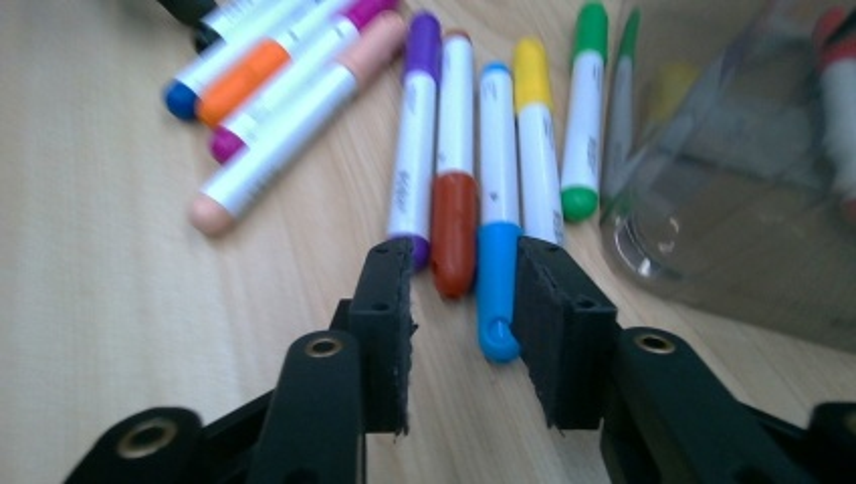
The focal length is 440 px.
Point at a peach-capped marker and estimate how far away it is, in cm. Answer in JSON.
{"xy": [233, 188], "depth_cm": 15.8}
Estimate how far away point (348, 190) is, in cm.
17.7
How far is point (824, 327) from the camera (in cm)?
15.2
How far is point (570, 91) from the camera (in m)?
0.21
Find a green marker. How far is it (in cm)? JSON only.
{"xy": [580, 160], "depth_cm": 17.4}
